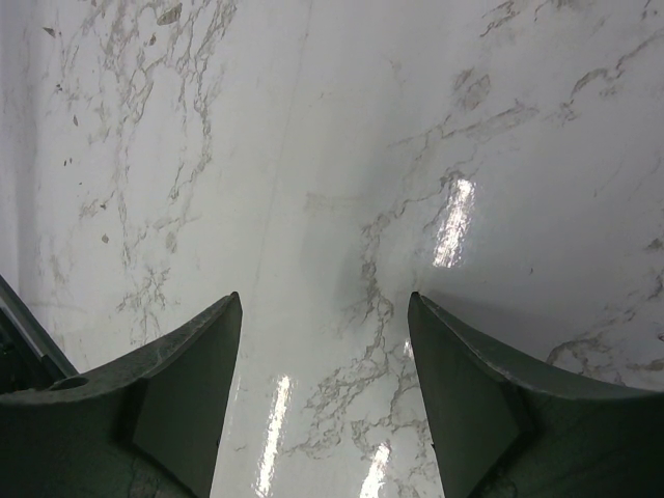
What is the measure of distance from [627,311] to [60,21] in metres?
0.43

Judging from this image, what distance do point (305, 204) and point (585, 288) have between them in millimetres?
112

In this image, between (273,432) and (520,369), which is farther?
(273,432)

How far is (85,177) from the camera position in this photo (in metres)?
0.32

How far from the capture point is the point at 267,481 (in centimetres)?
21.3

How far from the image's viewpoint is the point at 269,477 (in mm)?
212

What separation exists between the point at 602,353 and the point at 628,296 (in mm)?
18

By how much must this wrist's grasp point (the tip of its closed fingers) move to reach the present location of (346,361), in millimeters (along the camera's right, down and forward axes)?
(9, 27, 26)

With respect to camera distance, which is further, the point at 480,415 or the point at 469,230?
the point at 469,230

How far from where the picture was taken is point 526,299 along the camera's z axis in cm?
12.9

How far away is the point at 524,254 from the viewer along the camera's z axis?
0.421 feet

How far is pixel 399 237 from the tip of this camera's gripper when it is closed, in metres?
0.04

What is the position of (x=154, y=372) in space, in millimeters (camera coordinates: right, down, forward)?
(-35, 25, 81)

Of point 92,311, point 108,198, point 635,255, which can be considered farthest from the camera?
point 92,311

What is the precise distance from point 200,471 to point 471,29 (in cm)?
15.6

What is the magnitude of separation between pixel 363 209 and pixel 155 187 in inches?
6.28

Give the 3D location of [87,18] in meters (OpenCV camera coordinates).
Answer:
(-0.182, -0.175, 0.302)

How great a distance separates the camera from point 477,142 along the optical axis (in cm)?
13.5

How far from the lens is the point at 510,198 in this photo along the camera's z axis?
13.0 cm

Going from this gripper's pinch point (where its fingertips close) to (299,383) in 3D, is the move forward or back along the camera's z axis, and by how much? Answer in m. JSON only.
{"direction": "forward", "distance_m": 0.044}

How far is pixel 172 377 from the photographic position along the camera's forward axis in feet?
0.28

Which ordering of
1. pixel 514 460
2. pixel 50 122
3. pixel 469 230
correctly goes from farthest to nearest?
pixel 50 122 → pixel 469 230 → pixel 514 460

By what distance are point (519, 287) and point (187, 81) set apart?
0.676 feet

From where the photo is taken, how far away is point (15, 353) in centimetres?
43.6

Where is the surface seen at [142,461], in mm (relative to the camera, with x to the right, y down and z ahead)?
(-34, 38, 73)

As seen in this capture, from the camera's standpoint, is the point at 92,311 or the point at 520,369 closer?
the point at 520,369

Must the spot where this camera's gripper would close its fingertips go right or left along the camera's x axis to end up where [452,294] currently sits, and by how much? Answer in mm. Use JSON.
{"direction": "right", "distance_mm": 45}
